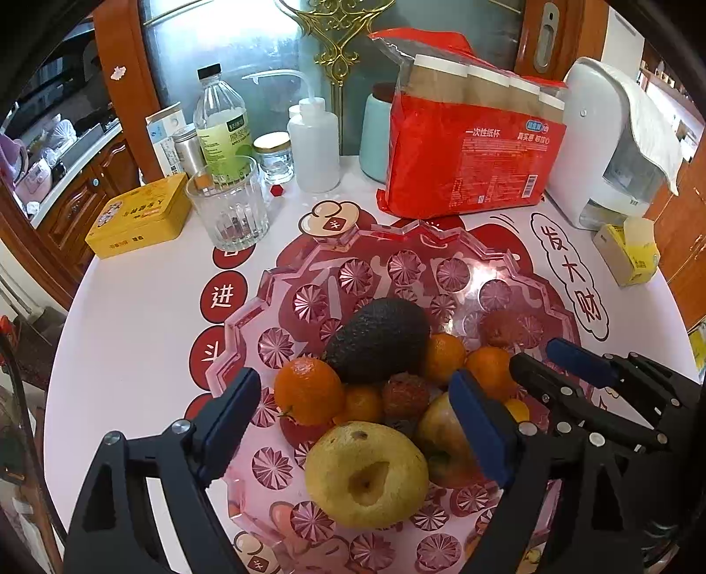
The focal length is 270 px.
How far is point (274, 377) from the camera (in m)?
0.18
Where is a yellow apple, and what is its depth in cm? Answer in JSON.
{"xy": [366, 475], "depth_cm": 12.1}
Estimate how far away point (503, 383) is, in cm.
16.6
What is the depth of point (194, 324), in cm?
24.2
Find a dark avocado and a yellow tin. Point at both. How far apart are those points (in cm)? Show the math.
Dark avocado: at (383, 339), depth ≈ 17.3 cm
Yellow tin: at (150, 214), depth ≈ 27.1 cm
Offset in the image plane ≈ 31.5 cm
Depth offset = 27.1 − 17.3 = 9.8 cm
Total distance = √(offset in the image plane² + depth offset²) = √(31.5² + 9.8²) = 33.0 cm
